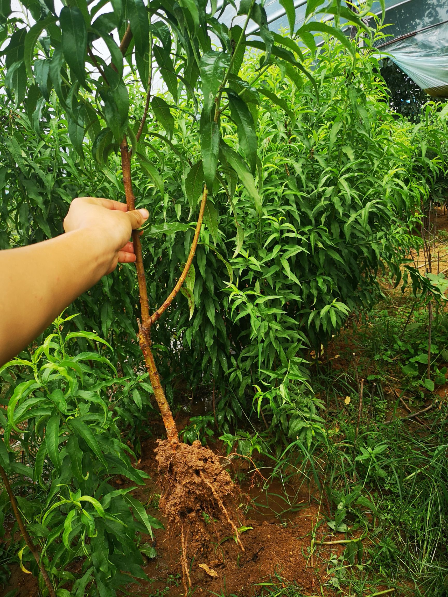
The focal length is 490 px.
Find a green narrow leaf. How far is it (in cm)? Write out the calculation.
Location: (244, 128)
Edge pixels: (233, 91), (254, 171)
Span in the image = √((254 - 233)² + (171 - 91)²) = 83 px
Real span ≈ 9.7 cm
Depth = focal length × real span / span in the image = 490 × 9.7 / 83 = 57.3 cm
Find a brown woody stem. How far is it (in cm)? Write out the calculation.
Location: (143, 281)
Edge pixels: (126, 30), (173, 444)
Span in the image = √((173 - 126)² + (444 - 30)²) = 417 px
Real span ≈ 58.1 cm
Depth = focal length × real span / span in the image = 490 × 58.1 / 417 = 68.3 cm
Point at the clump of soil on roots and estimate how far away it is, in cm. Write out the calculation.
Location: (195, 497)
Edge pixels: (184, 443), (186, 593)
Span in the image = √((186 - 184)² + (593 - 443)²) = 150 px
Real span ≈ 23.6 cm
Depth = focal length × real span / span in the image = 490 × 23.6 / 150 = 77.1 cm
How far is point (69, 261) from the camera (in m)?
0.534
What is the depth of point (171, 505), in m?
0.754
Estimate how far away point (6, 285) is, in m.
0.458
